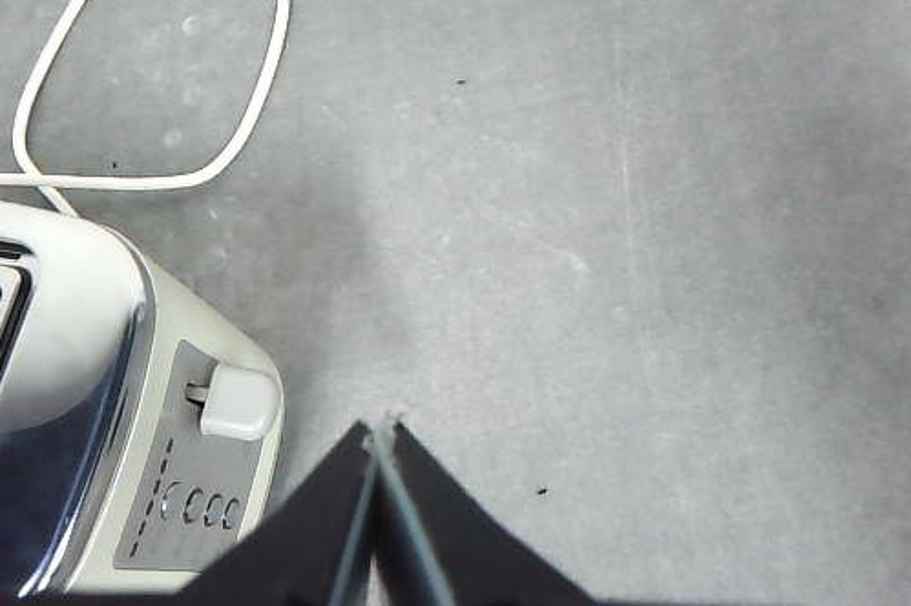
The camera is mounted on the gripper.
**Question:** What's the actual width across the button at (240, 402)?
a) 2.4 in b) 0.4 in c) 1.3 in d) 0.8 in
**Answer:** c

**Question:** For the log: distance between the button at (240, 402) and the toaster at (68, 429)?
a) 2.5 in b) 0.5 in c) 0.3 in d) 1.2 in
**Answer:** a

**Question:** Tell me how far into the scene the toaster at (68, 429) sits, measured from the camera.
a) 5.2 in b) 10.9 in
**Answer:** b

